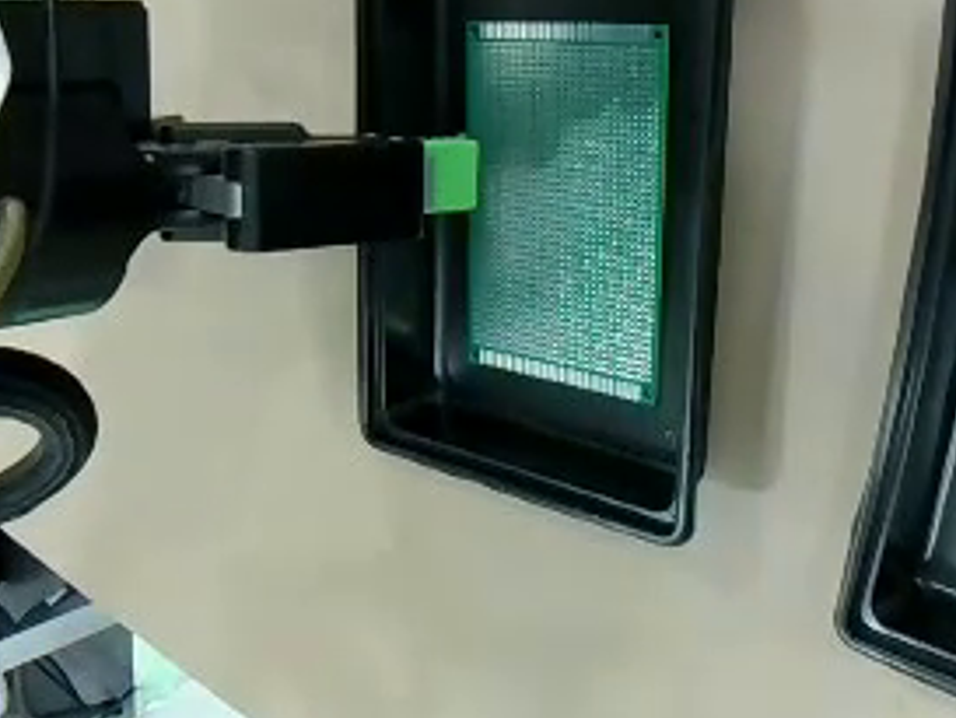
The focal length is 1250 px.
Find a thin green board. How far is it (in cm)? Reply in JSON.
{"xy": [562, 92], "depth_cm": 39.3}
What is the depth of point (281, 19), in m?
0.471
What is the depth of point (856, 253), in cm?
34.2
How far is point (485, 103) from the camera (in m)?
0.414
